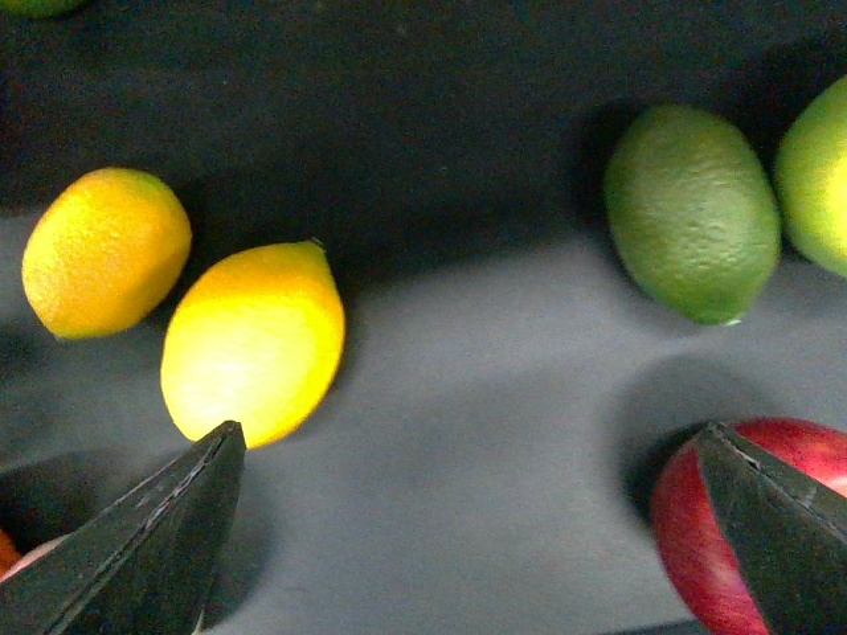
The yellow-orange fruit is approximately 7.3 cm in width.
The lemon sits 18.5 cm from the camera.
Measured point to point, the lemon at (253, 344) and the green lime at (691, 213) are 16.0 cm apart.
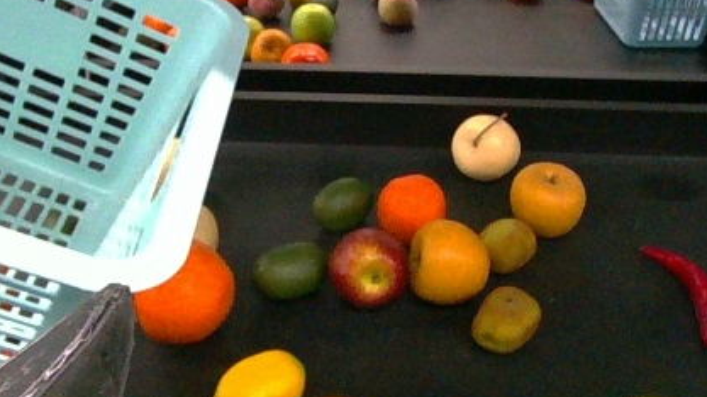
The cream stemmed fruit at (485, 146) is approximately 8.9 cm in width.
The cream stemmed fruit at (485, 146) sits 88.2 cm from the camera.
Measured point to point, the red chilli at (684, 279) and the cream stemmed fruit at (485, 146) are 28.3 cm apart.
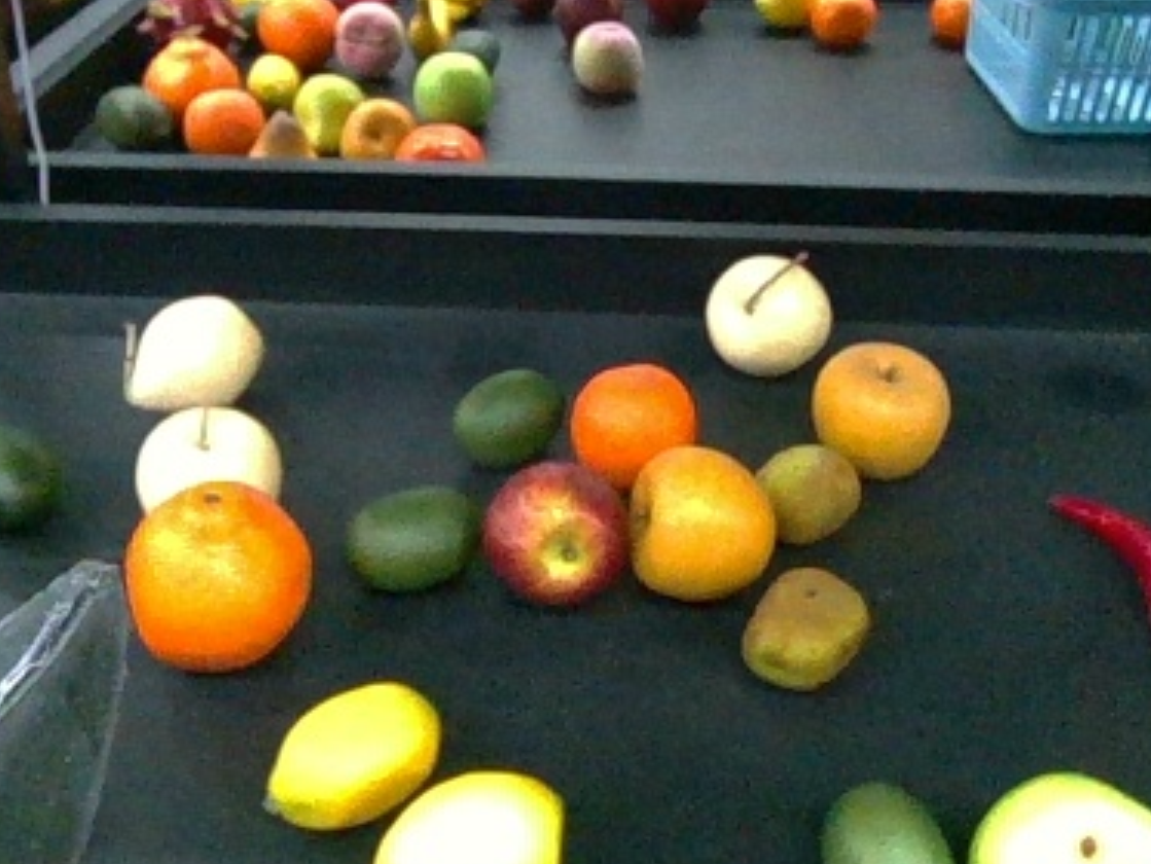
The red apple is approximately 8.1 cm in width.
The red apple sits 68.6 cm from the camera.
Measured point to point, the red chilli at (1137, 563) and the red apple at (553, 532) are 34.6 cm apart.
